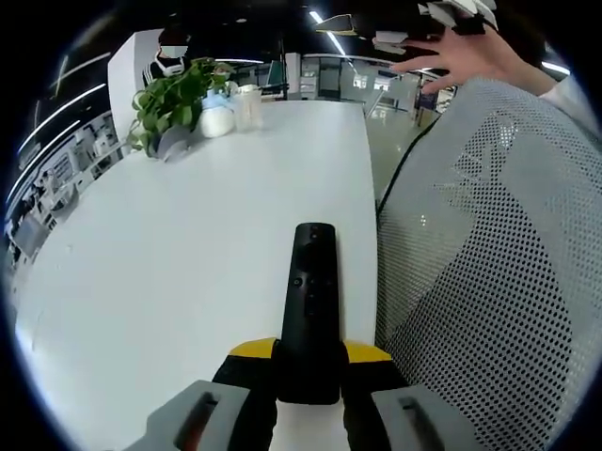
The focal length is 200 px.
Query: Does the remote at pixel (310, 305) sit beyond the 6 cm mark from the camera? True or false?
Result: true
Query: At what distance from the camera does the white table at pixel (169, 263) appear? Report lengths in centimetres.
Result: 17.7
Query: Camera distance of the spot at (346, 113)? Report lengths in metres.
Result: 0.651
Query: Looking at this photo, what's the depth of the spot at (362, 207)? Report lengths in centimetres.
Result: 23.0
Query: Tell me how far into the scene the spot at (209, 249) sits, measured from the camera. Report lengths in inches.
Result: 7.5
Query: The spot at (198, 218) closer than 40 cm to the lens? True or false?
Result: true
